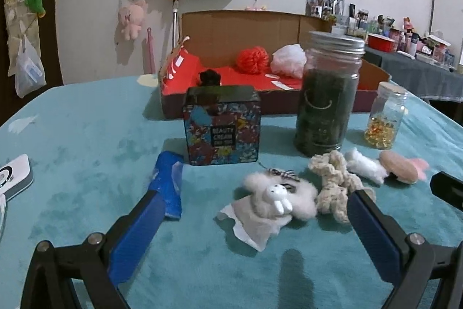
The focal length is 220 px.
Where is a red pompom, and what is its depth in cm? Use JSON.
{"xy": [251, 60], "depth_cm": 45.0}
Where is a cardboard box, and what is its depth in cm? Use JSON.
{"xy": [217, 35], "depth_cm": 47.5}
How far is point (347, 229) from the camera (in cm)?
14.8
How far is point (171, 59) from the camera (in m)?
0.338
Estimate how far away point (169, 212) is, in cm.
14.4
